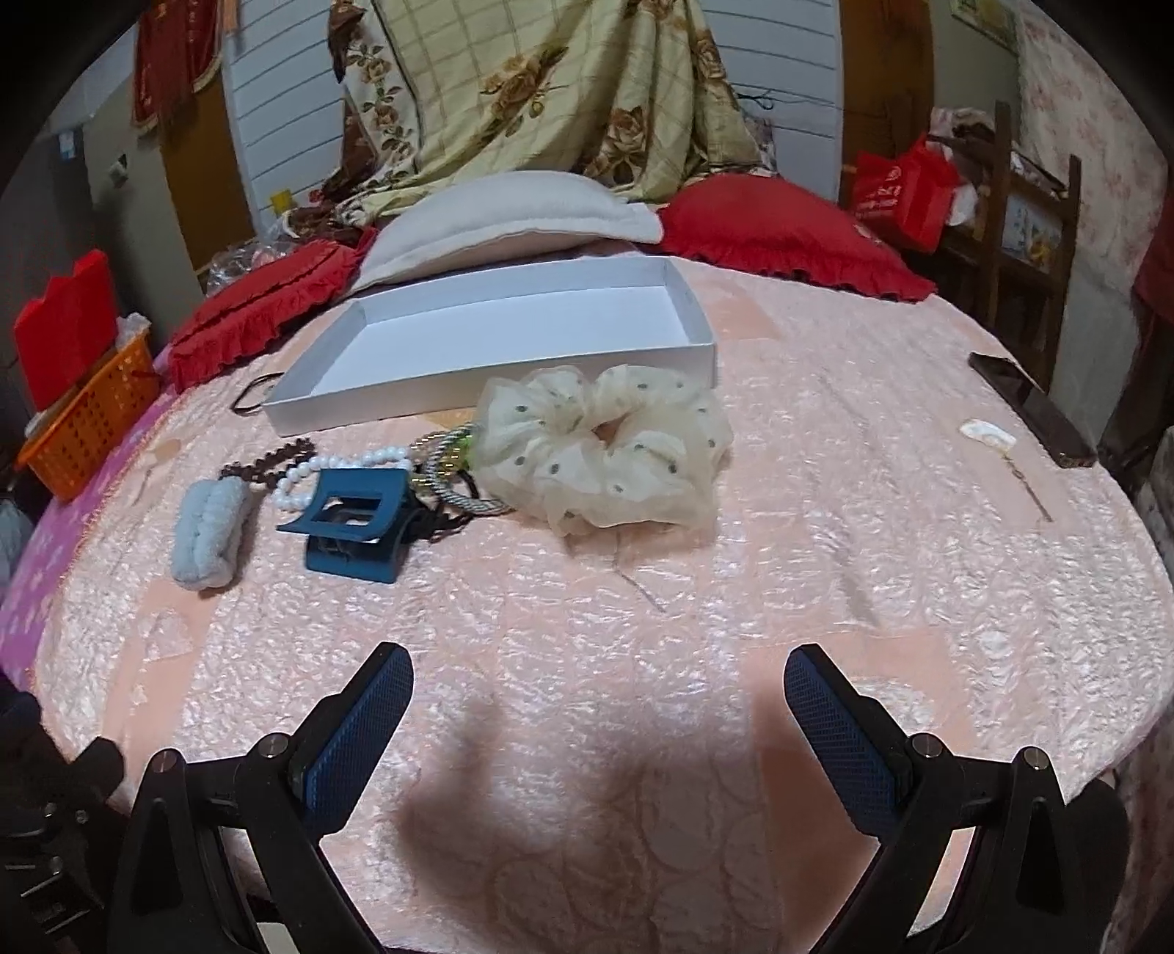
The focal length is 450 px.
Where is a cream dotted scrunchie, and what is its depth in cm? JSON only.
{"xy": [580, 455], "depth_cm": 18.0}
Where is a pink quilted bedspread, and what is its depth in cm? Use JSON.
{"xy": [596, 773], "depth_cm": 13.7}
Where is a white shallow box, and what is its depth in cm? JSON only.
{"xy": [417, 349], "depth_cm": 35.7}
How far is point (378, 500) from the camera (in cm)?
20.5
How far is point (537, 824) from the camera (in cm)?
12.6
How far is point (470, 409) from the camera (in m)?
0.285
